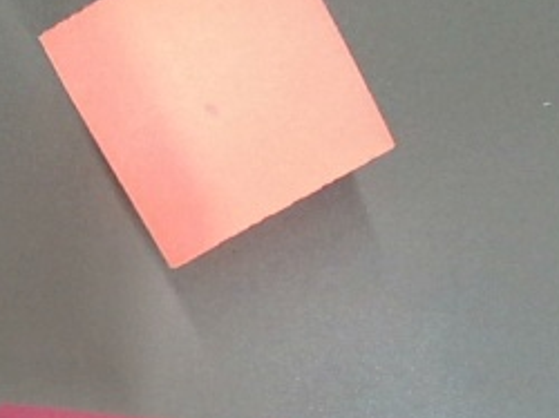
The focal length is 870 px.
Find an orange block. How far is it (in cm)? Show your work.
Location: (213, 79)
Endpoints: (102, 150), (333, 23)
Size in pixels = √((333 − 102)² + (150 − 23)²) = 264 px
Real size ≈ 5.9 cm
Distance = focal length × real size ÷ size in pixels = 870 × 5.9 ÷ 264 = 19.4 cm
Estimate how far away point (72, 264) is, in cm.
26.4
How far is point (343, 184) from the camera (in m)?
0.260
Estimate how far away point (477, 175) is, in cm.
25.9
